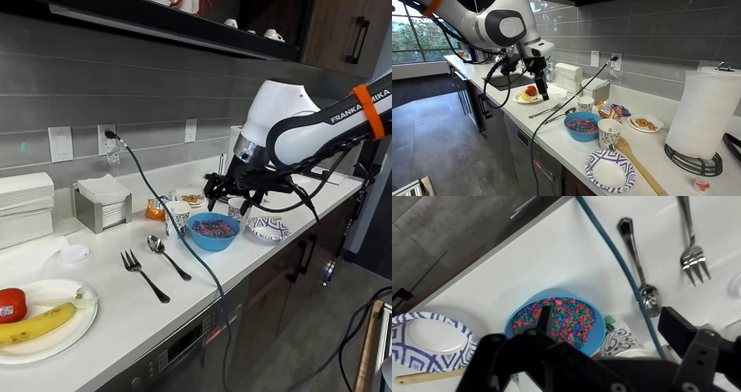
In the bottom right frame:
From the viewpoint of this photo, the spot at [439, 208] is 101.0 cm away.
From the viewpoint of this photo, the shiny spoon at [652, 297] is 39.5 cm away.
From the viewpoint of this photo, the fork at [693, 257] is 36.6 cm away.
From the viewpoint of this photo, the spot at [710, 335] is 11.3 cm away.
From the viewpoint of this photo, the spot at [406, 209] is 99.1 cm away.
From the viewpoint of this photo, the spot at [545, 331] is 12.5 cm away.
